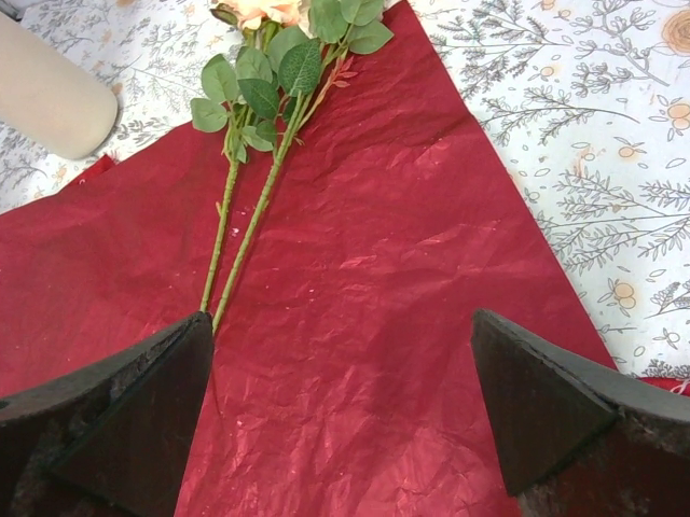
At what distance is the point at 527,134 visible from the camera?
0.34m

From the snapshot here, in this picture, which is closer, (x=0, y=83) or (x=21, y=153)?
(x=0, y=83)

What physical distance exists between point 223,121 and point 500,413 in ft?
1.23

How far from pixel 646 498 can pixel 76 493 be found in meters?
0.09

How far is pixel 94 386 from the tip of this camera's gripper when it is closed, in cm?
7.9

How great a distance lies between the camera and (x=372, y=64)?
0.42 m

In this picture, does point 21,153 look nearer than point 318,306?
No

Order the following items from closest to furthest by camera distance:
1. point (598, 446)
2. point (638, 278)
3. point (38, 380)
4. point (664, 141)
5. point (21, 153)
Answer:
point (598, 446), point (638, 278), point (664, 141), point (38, 380), point (21, 153)

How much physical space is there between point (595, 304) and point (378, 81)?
255 mm

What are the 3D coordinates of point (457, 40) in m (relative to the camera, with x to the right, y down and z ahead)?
(0.096, -0.185, 0.396)

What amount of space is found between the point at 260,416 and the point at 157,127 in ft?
1.11

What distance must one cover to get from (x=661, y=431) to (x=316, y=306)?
306 mm

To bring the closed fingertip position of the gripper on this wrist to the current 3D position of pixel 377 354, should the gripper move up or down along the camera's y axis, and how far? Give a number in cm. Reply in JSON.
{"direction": "down", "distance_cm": 4.8}

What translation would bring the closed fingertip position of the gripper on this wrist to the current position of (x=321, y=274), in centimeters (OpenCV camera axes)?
(-1.7, -0.8, 21.7)

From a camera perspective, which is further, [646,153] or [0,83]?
[0,83]

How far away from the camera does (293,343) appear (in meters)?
0.35

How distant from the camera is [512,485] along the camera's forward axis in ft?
0.37

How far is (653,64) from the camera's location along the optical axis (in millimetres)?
325

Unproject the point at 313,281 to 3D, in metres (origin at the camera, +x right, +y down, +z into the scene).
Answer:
(-0.025, 0.018, 0.367)

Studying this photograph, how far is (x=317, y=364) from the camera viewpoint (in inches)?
13.45

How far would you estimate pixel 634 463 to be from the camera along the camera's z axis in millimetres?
65

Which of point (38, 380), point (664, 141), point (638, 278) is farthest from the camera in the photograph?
point (38, 380)

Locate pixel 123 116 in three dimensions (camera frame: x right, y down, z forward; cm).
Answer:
(-25.8, -16.5, 54.1)

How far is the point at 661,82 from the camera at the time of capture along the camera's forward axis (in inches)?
12.57

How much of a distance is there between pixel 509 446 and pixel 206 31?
1.826ft

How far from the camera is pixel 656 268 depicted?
28.3 cm

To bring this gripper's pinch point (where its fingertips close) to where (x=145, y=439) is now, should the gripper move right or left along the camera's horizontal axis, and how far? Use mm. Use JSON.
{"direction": "left", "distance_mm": 42}
